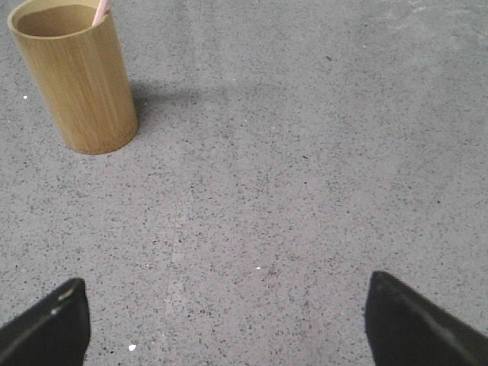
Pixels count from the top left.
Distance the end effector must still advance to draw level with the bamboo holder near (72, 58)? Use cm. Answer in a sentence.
Along the tool axis, the bamboo holder near (72, 58) sits beyond the tool tip by 25.0 centimeters.
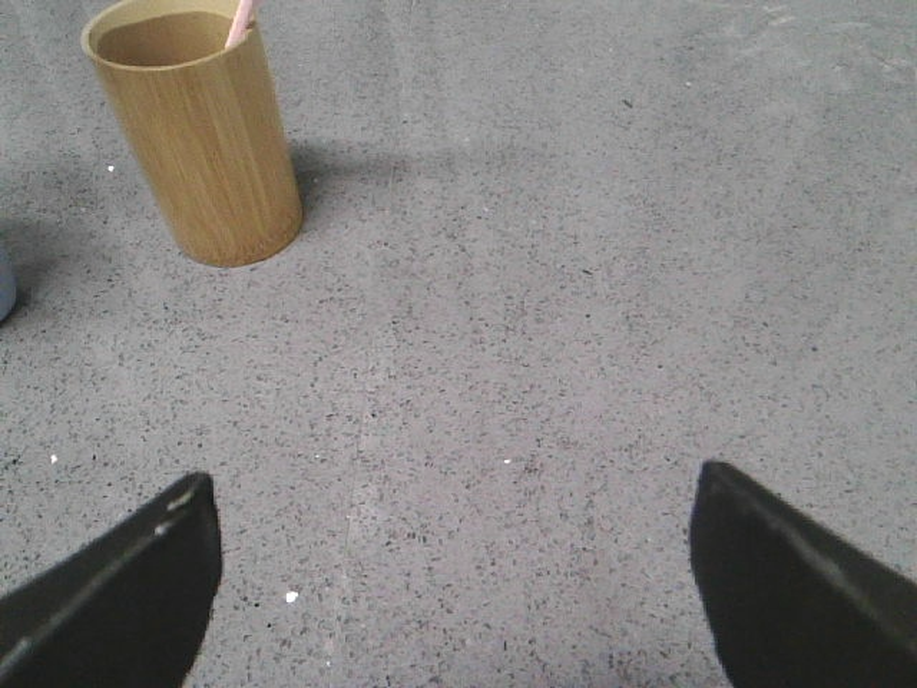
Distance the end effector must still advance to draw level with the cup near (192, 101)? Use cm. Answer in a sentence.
Along the tool axis, the cup near (192, 101) sits beyond the tool tip by 24.7 centimeters.
